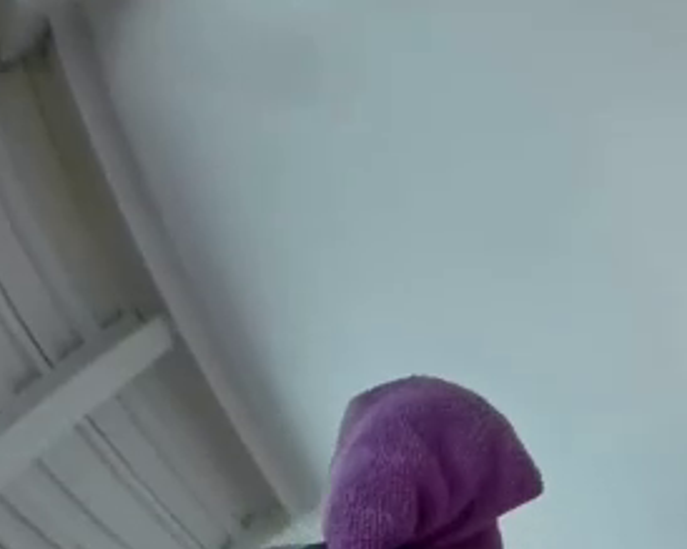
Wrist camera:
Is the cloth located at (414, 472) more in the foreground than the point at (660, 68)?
Yes.
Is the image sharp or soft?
Soft and slightly blurry
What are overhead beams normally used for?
Supporting a roof or ceiling
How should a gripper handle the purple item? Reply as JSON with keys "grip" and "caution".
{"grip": "pinch a fold of the fabric", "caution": "it is soft and may change shape or snag"}
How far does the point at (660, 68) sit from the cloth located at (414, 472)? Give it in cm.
66.6 cm.
